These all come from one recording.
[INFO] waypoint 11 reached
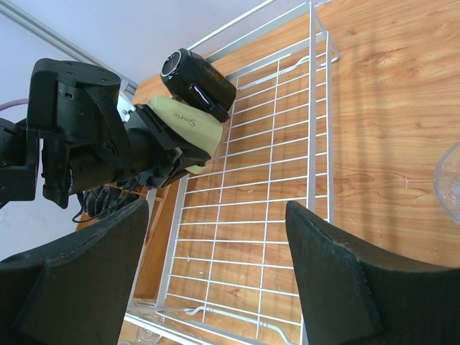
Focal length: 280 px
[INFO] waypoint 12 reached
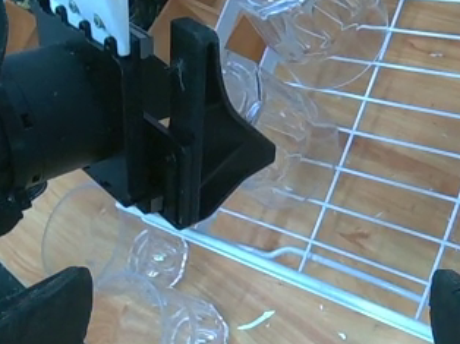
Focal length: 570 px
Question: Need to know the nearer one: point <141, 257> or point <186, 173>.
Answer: point <186, 173>

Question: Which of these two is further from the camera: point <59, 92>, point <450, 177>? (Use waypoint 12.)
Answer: point <450, 177>

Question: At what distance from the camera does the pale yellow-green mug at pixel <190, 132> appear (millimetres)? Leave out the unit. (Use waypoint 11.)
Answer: 404

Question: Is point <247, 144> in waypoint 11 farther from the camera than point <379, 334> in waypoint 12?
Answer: Yes.

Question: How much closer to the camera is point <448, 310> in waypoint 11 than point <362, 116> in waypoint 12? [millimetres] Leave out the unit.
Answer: 393

